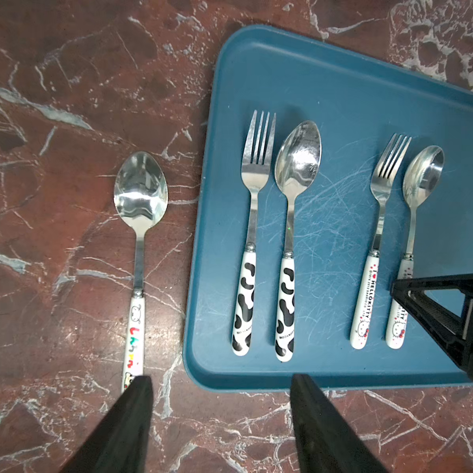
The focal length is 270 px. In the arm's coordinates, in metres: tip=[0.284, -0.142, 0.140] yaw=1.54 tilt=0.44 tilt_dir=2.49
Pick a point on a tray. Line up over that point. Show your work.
Tray: pixel (334, 81)
Going straight down, the gripper lands at: (179, 282)
Gap right in the picture ≈ 0.129 m
Gap up in the picture ≈ 0.153 m
Picture right, in the arm's axes = (cos(yaw), sin(yaw)) = (cos(1.54), sin(1.54)) = (0.031, 1.000)
Picture up, in the arm's axes = (-sin(yaw), cos(yaw)) = (-1.000, 0.031)
Move = gap right * picture right + gap up * picture up = 0.129 * (0.031, 1.000) + 0.153 * (-1.000, 0.031) = (-0.149, 0.134) m
New position = tip + move = (0.284, -0.142) + (-0.149, 0.134) = (0.135, -0.008) m
Distance to move = sqrt((-0.149)^2 + 0.134^2) = 0.200 m
Lined up before the move (within 0.02 m)? 0.200 >= 0.02, so no
